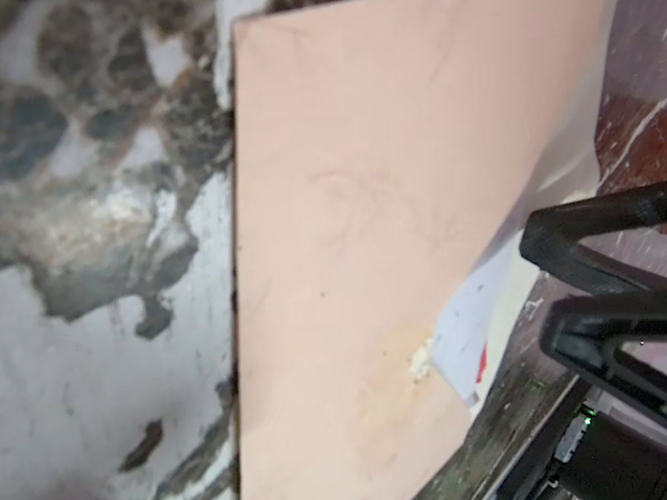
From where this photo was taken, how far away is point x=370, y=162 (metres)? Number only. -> 0.105
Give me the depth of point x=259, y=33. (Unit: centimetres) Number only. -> 7.3
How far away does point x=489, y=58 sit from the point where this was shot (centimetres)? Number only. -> 12.7
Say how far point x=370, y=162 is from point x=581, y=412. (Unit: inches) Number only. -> 16.2
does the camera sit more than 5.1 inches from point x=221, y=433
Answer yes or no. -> no
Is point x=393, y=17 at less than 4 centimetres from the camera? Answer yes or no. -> no
